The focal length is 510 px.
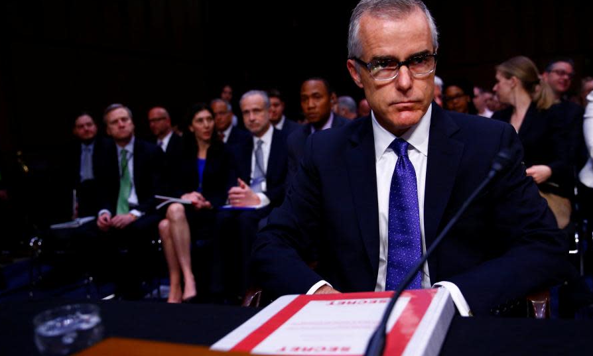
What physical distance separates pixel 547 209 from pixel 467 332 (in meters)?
0.75

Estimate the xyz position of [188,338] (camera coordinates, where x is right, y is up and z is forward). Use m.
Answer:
(-0.18, -0.27, 0.87)

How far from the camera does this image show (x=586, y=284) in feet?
10.7

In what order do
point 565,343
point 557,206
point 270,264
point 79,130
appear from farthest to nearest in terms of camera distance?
point 79,130 → point 557,206 → point 270,264 → point 565,343

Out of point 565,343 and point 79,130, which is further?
point 79,130

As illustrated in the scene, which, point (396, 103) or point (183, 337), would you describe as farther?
point (396, 103)

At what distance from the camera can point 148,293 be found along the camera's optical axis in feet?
14.0

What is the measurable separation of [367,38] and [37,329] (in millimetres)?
1062

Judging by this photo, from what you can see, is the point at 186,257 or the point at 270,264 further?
the point at 186,257

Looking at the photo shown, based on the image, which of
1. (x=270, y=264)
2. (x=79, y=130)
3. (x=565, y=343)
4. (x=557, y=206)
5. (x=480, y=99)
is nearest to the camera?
(x=565, y=343)

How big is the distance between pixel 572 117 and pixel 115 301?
2896 millimetres

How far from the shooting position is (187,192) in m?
4.14

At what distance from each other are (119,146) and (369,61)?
3.50 metres

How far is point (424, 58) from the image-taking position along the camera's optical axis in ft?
4.50

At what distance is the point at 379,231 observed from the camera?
56.5 inches

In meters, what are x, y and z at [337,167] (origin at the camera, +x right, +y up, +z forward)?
(0.13, 0.03, 1.55)

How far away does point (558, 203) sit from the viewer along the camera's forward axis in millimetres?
2924

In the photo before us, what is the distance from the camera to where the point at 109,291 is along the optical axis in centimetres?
450

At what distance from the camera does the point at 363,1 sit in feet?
4.84

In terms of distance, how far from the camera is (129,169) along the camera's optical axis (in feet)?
14.3

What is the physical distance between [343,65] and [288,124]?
618cm

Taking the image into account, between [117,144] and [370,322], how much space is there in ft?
13.5

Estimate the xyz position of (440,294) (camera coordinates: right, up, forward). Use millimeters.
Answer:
(240, -194, 853)
